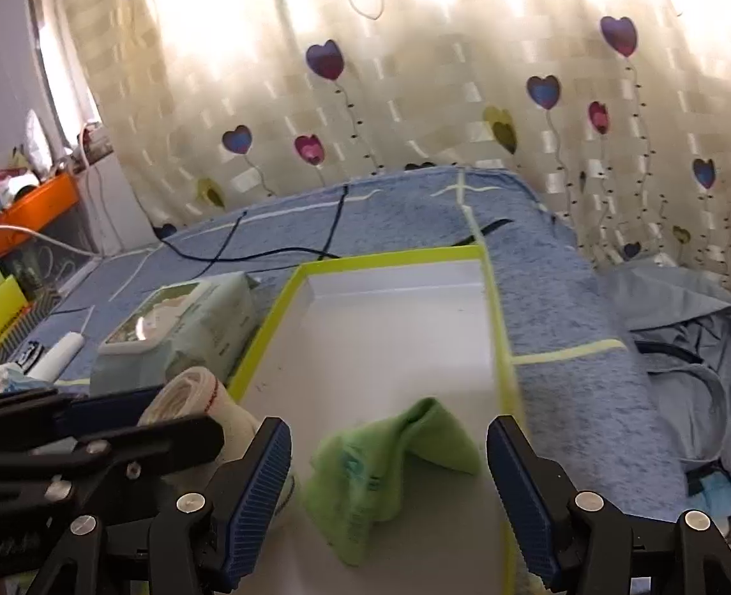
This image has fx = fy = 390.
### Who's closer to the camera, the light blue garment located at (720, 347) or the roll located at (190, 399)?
the roll

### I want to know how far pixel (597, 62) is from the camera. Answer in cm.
41.2 cm

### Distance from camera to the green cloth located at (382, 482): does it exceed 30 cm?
nope

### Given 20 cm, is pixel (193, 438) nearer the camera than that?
yep

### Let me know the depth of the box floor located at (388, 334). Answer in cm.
28.0 cm

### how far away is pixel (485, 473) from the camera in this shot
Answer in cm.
16.7 cm

